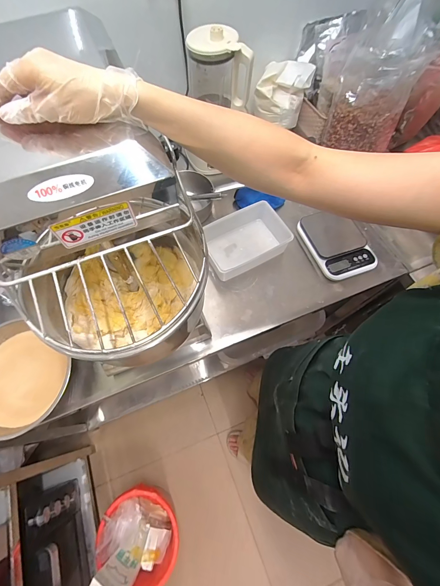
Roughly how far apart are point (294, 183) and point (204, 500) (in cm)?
135.2

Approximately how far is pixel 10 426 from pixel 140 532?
71.5 centimetres

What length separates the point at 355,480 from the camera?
0.31 metres

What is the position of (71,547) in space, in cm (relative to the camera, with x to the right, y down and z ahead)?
(-53.2, 88.0, 101.4)

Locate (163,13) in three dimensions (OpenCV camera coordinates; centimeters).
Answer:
(-14.6, -71.6, 62.6)

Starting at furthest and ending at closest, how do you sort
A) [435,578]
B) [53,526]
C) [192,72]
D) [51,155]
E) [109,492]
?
[109,492] → [53,526] → [192,72] → [51,155] → [435,578]

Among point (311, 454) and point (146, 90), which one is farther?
point (311, 454)

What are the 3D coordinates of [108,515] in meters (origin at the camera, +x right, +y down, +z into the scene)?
(-0.398, 0.759, 1.004)

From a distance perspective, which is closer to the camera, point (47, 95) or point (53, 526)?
point (47, 95)

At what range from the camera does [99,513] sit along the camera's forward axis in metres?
1.18

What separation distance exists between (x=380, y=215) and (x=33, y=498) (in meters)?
1.52

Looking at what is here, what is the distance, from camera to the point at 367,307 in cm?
103.8

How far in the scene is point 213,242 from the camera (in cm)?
78.2

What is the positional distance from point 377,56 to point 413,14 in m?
0.21

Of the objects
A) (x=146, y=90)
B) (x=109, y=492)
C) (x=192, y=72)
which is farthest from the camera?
(x=109, y=492)

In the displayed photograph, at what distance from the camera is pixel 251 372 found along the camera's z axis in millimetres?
1434

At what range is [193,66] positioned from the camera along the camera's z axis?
638mm

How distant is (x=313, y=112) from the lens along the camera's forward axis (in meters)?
0.88

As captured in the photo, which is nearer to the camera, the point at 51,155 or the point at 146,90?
the point at 146,90

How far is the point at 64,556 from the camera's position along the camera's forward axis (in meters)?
0.97

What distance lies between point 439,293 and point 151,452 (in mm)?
1333

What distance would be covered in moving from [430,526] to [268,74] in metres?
1.01

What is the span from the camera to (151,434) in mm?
1294
